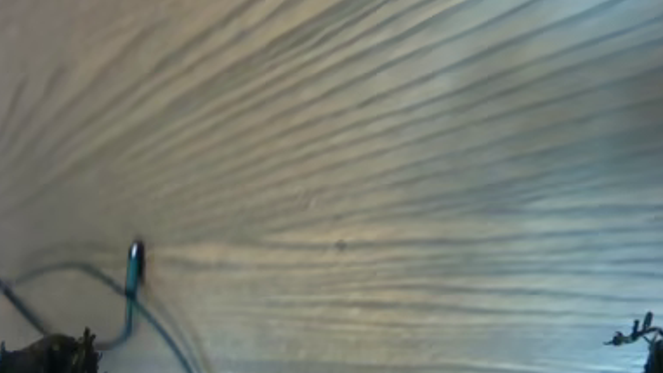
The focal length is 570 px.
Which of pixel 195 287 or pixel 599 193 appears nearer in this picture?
pixel 599 193

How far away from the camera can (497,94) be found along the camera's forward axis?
20.7 cm

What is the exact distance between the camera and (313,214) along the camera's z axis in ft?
0.894

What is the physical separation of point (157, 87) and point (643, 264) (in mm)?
244

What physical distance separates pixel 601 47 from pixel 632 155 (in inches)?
1.53

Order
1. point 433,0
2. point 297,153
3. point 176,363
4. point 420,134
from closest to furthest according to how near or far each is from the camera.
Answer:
point 433,0 → point 420,134 → point 297,153 → point 176,363

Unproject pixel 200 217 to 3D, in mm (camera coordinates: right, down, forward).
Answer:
(-71, 17, 316)

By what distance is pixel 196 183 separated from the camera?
12.16 inches

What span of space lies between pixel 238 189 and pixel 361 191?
73mm

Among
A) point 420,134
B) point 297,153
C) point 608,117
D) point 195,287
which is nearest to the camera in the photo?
point 608,117

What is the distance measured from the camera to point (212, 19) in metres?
0.269

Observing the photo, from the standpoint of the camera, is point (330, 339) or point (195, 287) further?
point (195, 287)

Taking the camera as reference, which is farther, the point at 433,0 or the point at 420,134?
the point at 420,134

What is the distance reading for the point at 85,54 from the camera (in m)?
0.325

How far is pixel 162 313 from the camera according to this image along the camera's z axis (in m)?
0.363

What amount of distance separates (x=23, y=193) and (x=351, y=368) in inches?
10.48

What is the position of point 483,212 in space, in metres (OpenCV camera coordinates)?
(0.062, 0.010, 0.225)

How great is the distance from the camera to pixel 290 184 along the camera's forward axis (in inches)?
10.82

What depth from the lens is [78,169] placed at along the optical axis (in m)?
0.362

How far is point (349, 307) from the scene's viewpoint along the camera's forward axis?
27.9 centimetres

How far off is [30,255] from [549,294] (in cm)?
36.7

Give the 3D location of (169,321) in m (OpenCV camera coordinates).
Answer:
(-0.100, 0.083, 0.361)
